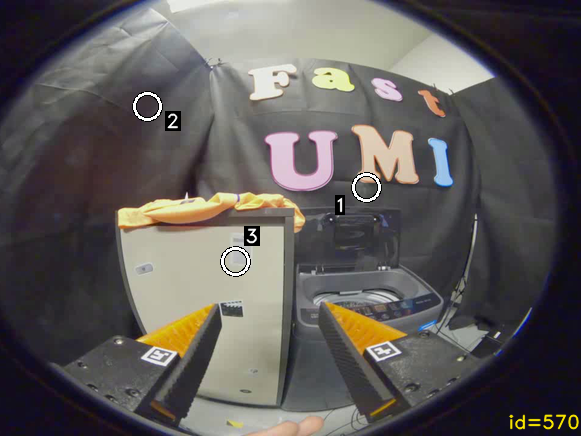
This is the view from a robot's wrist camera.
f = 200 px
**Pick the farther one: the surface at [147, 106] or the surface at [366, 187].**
the surface at [366, 187]

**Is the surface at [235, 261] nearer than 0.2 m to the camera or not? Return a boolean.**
false

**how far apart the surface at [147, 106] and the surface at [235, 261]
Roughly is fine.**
0.67 m

